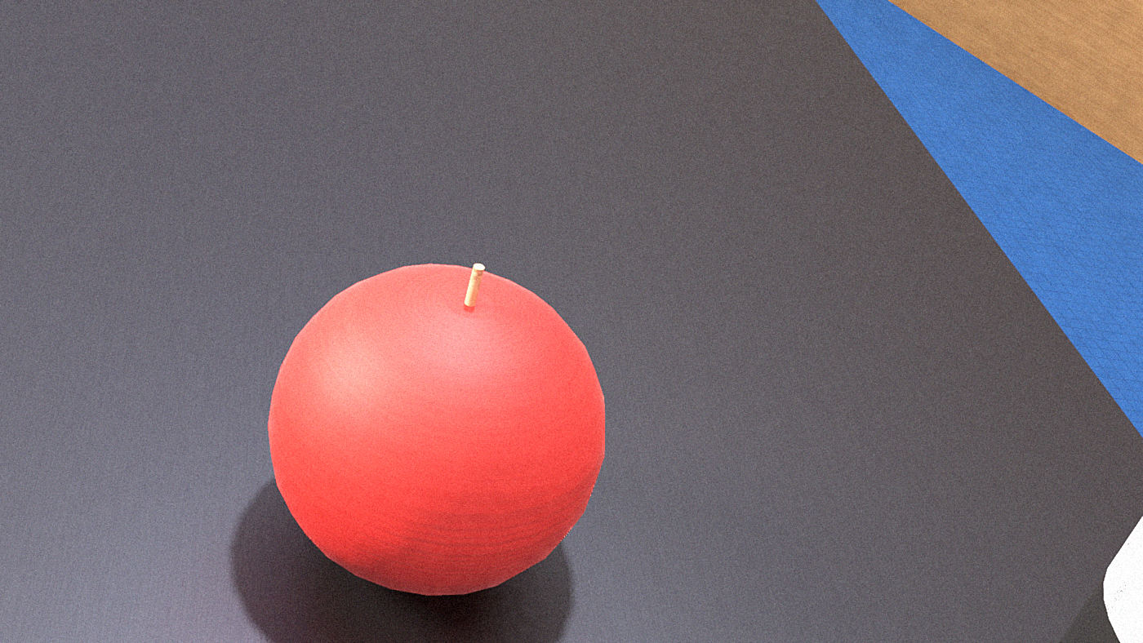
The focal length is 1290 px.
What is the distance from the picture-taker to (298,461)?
289 millimetres

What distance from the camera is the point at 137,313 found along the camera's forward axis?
385mm

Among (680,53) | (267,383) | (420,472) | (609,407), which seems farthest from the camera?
(680,53)

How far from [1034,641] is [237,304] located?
255mm

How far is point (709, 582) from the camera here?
352 mm

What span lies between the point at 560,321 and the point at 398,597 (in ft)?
0.261

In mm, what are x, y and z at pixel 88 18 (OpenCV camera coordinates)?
(-199, -125, 533)

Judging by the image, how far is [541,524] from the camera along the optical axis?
29.3 cm

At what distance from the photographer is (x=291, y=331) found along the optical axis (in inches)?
15.60

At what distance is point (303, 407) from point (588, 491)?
6.9cm

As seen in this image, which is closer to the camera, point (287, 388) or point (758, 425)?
point (287, 388)

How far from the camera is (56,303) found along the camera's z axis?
0.380m

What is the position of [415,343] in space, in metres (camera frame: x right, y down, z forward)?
(-0.034, 0.005, 0.285)

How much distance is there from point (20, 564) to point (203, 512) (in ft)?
0.147

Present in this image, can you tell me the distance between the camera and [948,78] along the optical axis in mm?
3512

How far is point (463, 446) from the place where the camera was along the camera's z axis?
27.8cm

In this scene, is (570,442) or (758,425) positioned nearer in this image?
(570,442)

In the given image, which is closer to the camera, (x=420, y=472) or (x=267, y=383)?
(x=420, y=472)

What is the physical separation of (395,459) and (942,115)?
3199 mm

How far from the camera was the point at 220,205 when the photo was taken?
1.456 feet

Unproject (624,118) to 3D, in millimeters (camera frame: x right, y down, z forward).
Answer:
(24, -91, 582)

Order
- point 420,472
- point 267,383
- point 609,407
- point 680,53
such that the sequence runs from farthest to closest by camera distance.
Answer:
point 680,53 > point 609,407 > point 267,383 > point 420,472

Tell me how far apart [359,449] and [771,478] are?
15.9 cm
